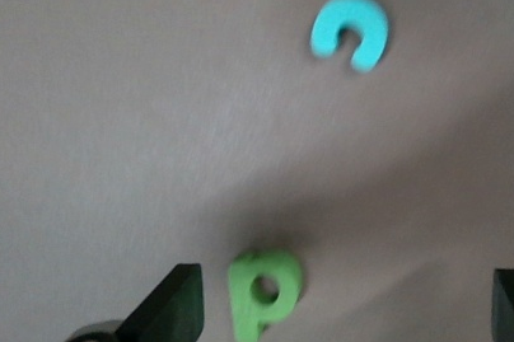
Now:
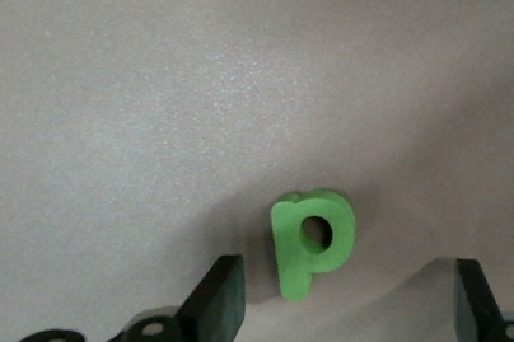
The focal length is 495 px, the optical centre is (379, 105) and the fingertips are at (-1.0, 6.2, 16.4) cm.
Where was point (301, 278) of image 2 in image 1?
[251, 327]
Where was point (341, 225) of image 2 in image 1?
[288, 283]
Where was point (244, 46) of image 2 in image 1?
[209, 128]
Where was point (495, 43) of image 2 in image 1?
[421, 127]
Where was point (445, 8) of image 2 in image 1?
[377, 98]
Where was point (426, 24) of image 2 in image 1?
[361, 112]
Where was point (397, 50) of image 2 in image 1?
[337, 132]
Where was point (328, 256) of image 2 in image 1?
[276, 309]
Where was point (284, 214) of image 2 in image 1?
[238, 272]
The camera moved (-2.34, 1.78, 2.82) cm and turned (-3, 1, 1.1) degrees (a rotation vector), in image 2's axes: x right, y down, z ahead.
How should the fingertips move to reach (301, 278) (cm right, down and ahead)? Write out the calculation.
In image 1: (251, 327)
Lens distortion: small
With the camera's turn undone = (251, 327) rotated by (3, -1, -1.1) degrees = (249, 300)
Parallax in x = 249 − 301 = -52 px
Pixels from centre = 249 − 379 = -130 px
Depth = (focal length × move right − pixels from centre × move ahead) / parallax = (495 × (-2.34) − (-130) × 2.82) / (-52) = (-1158.3 − (-366.6)) / (-52) = -791.7 / (-52) = 15.2 cm
Right of the camera = (x − centre x) × depth / focal length = (301 − 379) × 15.2 / 495 = -2.4 cm
Down from the camera = (y − centre y) × depth / focal length = (278 − 105) × 15.2 / 495 = 5.3 cm
From the fingertips = (right, down, depth) − fingertips = (-2.4, 5.3, 15.2) − (-1.0, 6.2, 16.4) = (-1.4, -0.9, -1.2) cm
Between the fingers? maybe
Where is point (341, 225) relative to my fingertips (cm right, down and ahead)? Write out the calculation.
In image 1: (288, 283)
Lens distortion: small
With the camera's turn undone = (288, 283) rotated by (3, -1, -1.1) degrees = (284, 257)
Parallax in x = 284 − 341 = -57 px
Pixels from centre = 284 − 379 = -95 px
Depth = (focal length × move right − pixels from centre × move ahead) / parallax = (495 × (-2.34) − (-95) × 2.82) / (-57) = (-1158.3 − (-267.9)) / (-57) = -890.4 / (-57) = 15.6 cm
Right of the camera = (x − centre x) × depth / focal length = (341 − 379) × 15.6 / 495 = -1.2 cm
Down from the camera = (y − centre y) × depth / focal length = (225 − 105) × 15.6 / 495 = 3.8 cm
From the fingertips = (right, down, depth) − fingertips = (-1.2, 3.8, 15.6) − (-1.0, 6.2, 16.4) = (-0.2, -2.4, -0.8) cm
Between the fingers? no
